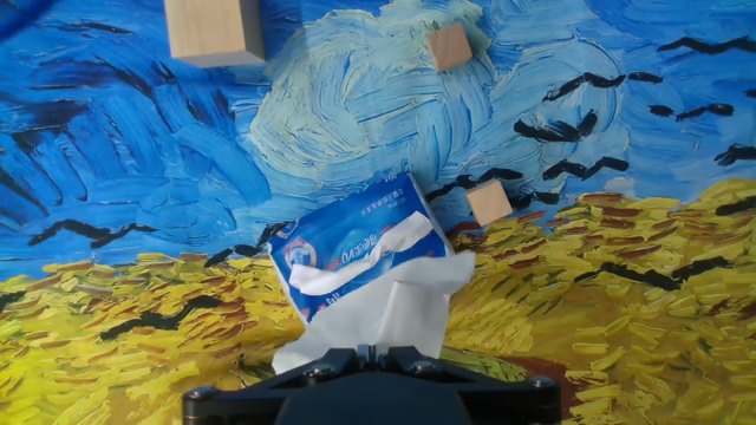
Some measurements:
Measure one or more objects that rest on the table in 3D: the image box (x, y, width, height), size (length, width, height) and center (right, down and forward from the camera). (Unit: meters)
blue tissue pack: [268, 174, 186, 149]; [0.139, 0.078, 0.052]; [-0.018, 0.026, 0.459] m

